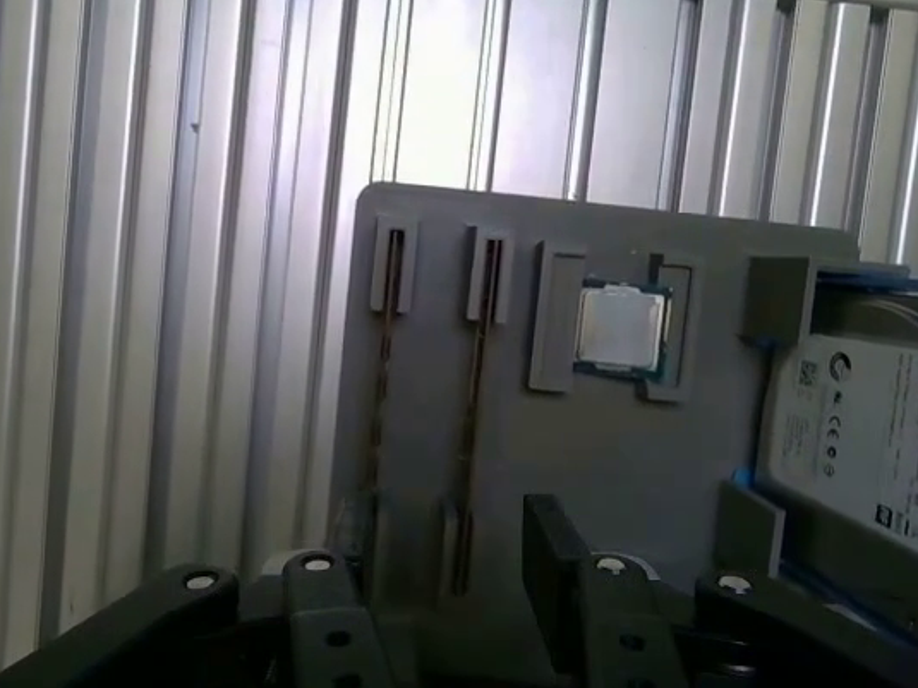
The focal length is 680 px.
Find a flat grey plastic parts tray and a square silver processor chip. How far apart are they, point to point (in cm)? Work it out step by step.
Flat grey plastic parts tray: at (623, 465), depth ≈ 27.4 cm
Square silver processor chip: at (616, 325), depth ≈ 26.3 cm
Offset in the image plane ≈ 5.8 cm
Depth offset = 27.4 - 26.3 = 1.1 cm
Straight-line distance = sqrt(offset in the image plane^2 + depth offset^2) = sqrt(5.8^2 + 1.1^2) = 5.9 cm
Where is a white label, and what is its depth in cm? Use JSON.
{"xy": [865, 450], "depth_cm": 21.6}
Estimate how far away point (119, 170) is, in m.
0.268
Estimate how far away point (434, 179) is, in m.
0.272
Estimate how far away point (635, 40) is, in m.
0.272
